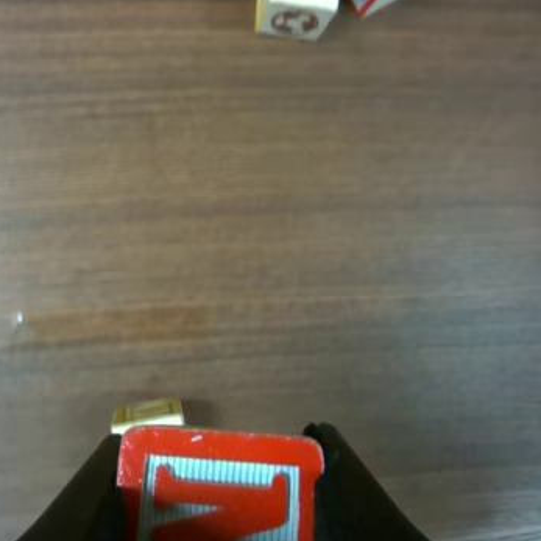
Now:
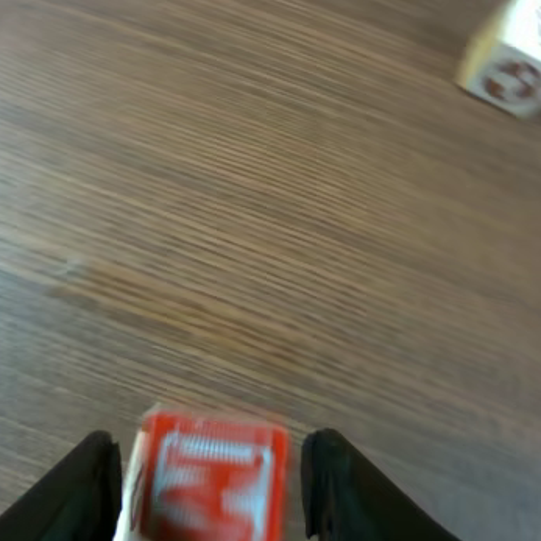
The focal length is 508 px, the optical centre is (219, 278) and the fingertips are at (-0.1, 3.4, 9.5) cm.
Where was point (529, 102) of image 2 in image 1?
[315, 30]
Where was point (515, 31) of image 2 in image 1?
out of view
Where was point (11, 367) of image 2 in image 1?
[9, 409]
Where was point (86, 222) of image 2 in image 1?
[7, 288]
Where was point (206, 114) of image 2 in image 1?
[57, 157]
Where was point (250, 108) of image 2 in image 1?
[90, 134]
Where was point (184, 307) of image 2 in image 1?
[108, 318]
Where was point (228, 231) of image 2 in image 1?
[115, 247]
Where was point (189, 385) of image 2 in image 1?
[135, 369]
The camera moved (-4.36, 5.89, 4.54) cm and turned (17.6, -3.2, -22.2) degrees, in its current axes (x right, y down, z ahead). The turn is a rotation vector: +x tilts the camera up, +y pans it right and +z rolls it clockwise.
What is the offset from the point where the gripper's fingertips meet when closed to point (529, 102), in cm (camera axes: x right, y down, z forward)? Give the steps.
Match in image 1: (315, 30)
Lens distortion: small
Corrected for the turn = (315, 30) rotated by (-17.6, 3.2, 22.2) degrees = (388, 251)
Disparity in y = 251 - 102 = 149 px
Pixels from centre = 251 - 278 = -27 px
Depth = (focal length * move down - pixels from centre * move ahead) / disparity = (508 * 5.89 - (-27) * 4.54) / 149 = (2992.12 - (-122.58)) / 149 = 3114.7 / 149 = 20.9 cm
Right of the camera: about 12.9 cm
Down from the camera: about -7.4 cm
From the fingertips = (right, down, depth) - fingertips = (12.9, -7.4, 20.9) - (-0.1, 3.4, 9.5) = (13.0, -10.8, 11.4) cm
Between the fingers? no
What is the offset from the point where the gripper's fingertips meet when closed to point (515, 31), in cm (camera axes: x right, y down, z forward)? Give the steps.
Match in image 1: out of view, so can't triangulate
Estimated depth: about 19.2 cm
Right of the camera: about 11.3 cm
Down from the camera: about -9.5 cm
From the fingertips = (right, down, depth) - fingertips = (11.3, -9.5, 19.2) - (-0.1, 3.4, 9.5) = (11.4, -12.9, 9.7) cm
Between the fingers? no
